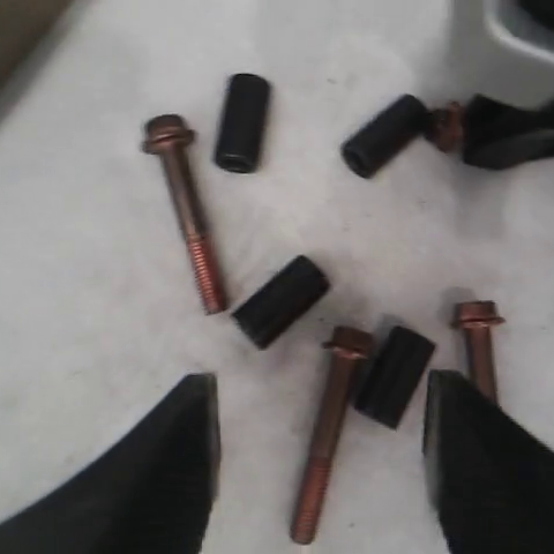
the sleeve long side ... 3.4 cm
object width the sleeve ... 1.9 cm
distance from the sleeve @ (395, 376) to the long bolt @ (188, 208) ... 9.5 cm
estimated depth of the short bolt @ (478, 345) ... 21.5 cm
